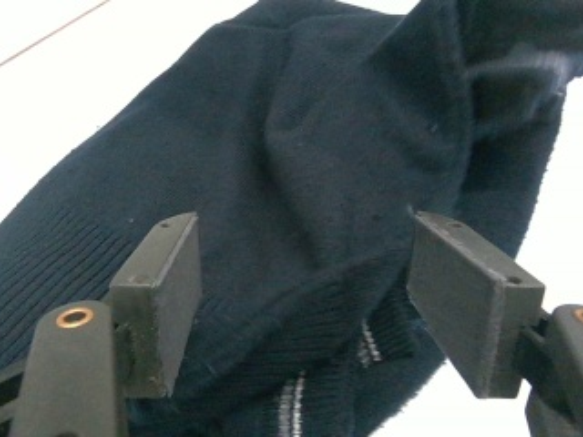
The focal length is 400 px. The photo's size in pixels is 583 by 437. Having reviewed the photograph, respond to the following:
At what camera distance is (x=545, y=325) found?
7.2 cm

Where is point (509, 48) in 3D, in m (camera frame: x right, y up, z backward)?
(0.103, 0.081, -0.193)

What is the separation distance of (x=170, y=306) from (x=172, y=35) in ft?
1.106

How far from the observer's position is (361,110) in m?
0.194

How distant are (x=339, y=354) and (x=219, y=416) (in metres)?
0.042

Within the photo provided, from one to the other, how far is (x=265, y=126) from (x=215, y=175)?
40 millimetres

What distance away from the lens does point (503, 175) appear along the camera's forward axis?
0.193m

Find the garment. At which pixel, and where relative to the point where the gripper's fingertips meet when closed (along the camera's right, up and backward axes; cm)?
[294,155], offset (-0.1, 3.8, -7.2)

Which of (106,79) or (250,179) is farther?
(106,79)

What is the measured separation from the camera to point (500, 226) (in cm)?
18.5

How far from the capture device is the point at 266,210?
17.8 centimetres

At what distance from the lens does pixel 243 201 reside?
17.9cm

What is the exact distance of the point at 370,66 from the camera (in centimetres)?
20.3

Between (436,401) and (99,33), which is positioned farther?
(99,33)

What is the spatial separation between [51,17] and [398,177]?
0.397 meters

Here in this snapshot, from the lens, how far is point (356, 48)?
226 millimetres

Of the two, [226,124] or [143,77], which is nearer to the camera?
[226,124]

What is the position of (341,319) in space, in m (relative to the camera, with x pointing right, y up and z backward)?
(0.016, -0.032, -0.127)
